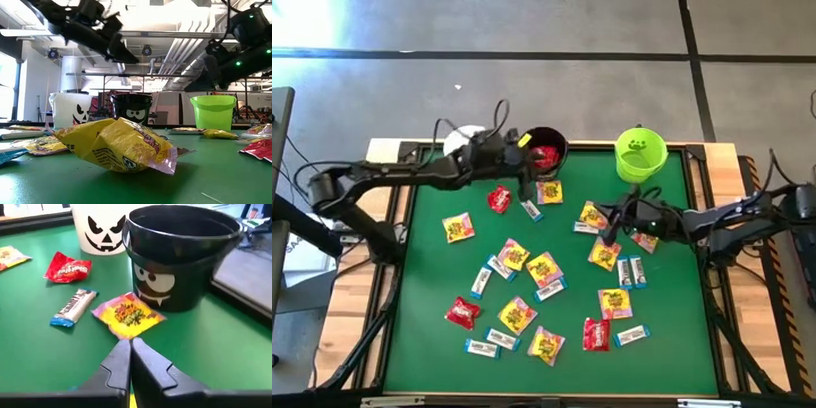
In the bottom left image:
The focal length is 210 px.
Check if the white bucket at (99, 224) is closer to camera than the spot at pixel (125, 343). True or false? False.
The spot at pixel (245, 319) closer than 20 centimetres to the lens? True or false? False.
depth from camera for the spot at pixel (202, 364)
Answer in centimeters. Approximately 24.5 centimetres.
In this image, which is closer: the spot at pixel (11, 363) or the spot at pixel (144, 295)? The spot at pixel (11, 363).
Is the spot at pixel (160, 260) farther from the camera than the spot at pixel (44, 265)? True or false? False.
What is the distance between the white bucket at (99, 224) and the spot at pixel (144, 295), measured point to point (centimeters)? Approximately 18.5 centimetres.
